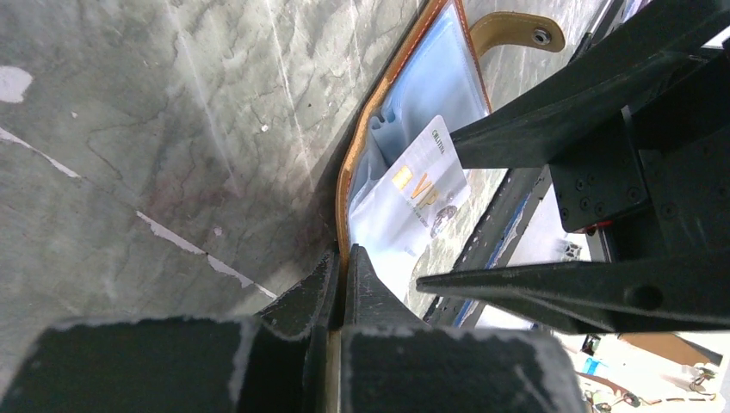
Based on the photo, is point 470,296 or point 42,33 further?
point 470,296

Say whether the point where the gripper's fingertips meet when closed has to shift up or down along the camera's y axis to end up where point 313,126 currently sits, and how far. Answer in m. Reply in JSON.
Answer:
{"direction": "up", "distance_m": 0.048}

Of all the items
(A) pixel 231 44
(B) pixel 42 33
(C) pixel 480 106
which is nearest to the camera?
(B) pixel 42 33

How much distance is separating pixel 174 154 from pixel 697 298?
15.1 centimetres

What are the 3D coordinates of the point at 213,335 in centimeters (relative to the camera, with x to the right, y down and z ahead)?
(-1.3, 1.1, 3.3)

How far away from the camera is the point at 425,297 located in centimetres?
26.8

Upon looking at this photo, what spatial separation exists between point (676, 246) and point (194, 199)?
16.4 cm

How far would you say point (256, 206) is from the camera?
0.418 feet

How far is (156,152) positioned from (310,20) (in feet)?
0.209

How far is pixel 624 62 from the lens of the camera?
0.129 m

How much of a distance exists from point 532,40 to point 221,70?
0.172 metres

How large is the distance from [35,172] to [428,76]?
0.145m

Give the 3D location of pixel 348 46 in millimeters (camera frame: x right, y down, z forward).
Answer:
(-6, -60, 136)

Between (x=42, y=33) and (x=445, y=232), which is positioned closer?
(x=42, y=33)

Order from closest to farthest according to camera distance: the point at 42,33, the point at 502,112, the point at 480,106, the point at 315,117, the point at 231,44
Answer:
the point at 42,33 → the point at 231,44 → the point at 315,117 → the point at 502,112 → the point at 480,106

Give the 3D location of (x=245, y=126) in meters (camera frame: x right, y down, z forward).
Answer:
(-0.037, -0.026, 0.115)

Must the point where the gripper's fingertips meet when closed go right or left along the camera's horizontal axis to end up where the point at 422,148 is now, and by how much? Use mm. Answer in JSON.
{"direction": "right", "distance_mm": 30}

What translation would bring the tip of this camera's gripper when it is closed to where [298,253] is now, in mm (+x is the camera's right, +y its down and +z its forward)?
(-21, 1, 2)

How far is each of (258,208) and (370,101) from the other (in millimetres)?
63

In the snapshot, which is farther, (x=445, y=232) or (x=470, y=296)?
(x=445, y=232)

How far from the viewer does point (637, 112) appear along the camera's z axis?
0.499 ft

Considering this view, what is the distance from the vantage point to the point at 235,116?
0.364 ft

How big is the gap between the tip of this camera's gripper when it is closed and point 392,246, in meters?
0.040

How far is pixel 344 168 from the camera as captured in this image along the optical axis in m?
0.144

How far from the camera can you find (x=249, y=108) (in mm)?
113

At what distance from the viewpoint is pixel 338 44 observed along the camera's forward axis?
0.433 ft

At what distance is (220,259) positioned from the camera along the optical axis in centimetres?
12.3
